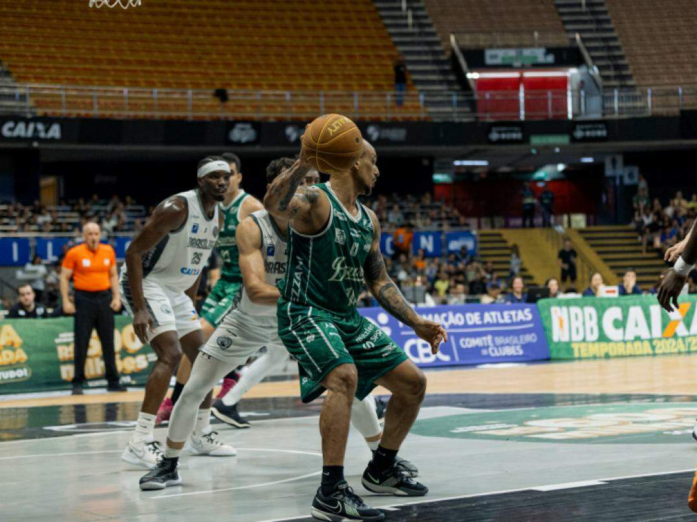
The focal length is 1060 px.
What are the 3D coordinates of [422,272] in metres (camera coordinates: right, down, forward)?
(1.85, 0.28, 26.22)

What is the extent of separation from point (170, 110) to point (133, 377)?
53.7 feet

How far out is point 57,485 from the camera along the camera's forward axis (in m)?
6.69

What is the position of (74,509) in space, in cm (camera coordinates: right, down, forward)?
(-150, 136, 579)

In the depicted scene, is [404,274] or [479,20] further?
[479,20]

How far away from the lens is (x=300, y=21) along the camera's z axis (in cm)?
3555

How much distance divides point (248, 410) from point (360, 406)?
196 inches

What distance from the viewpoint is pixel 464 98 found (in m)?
32.7

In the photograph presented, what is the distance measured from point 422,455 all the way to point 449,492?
1585mm

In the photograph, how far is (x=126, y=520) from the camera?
5406mm

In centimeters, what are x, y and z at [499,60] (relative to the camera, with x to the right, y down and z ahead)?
(517, -688, 3617)

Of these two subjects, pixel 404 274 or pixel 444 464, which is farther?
pixel 404 274

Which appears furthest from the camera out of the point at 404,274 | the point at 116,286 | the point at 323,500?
the point at 404,274

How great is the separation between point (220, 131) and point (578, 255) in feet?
38.7

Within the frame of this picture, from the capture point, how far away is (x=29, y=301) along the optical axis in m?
15.5

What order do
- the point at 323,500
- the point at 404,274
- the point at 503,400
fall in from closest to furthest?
the point at 323,500 < the point at 503,400 < the point at 404,274

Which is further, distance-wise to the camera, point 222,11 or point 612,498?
point 222,11

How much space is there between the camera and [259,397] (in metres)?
12.9

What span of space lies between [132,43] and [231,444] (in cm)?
2608

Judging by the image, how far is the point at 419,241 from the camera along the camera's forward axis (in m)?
29.2

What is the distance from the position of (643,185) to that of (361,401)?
29.9 metres

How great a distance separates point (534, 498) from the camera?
5549mm

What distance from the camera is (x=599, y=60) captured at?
1388 inches
